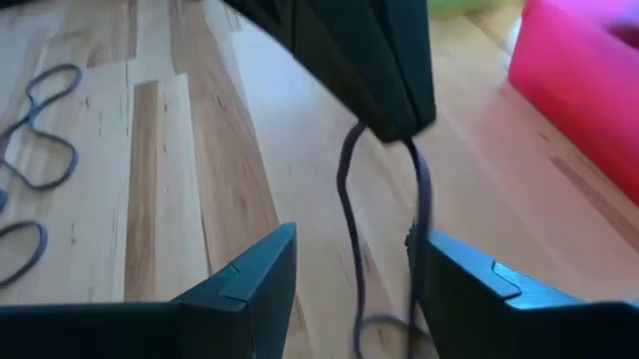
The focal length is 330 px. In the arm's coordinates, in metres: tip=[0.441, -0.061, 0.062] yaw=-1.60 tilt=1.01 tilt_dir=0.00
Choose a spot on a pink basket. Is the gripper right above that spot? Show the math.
Pink basket: pixel (573, 74)
Spot straight below the gripper: (357, 235)
Gap right in the image ≈ 0.141 m
Gap up in the image ≈ 0.121 m
Image right, in the arm's axes = (cos(yaw), sin(yaw)) = (cos(-1.60), sin(-1.60)) = (-0.029, -1.000)
Image up, in the arm's axes = (-sin(yaw), cos(yaw)) = (1.000, -0.029)
Move = gap right · image right + gap up · image up = 0.141 · (-0.029, -1.000) + 0.121 · (1.000, -0.029) = (0.117, -0.145) m
Goal = tip + move = (0.441, -0.061) + (0.117, -0.145) = (0.558, -0.206) m
Length of the move = √(0.117² + (-0.145)²) = 0.186 m
Lined up (within 0.02 m)? 0.186 ≥ 0.02, so no
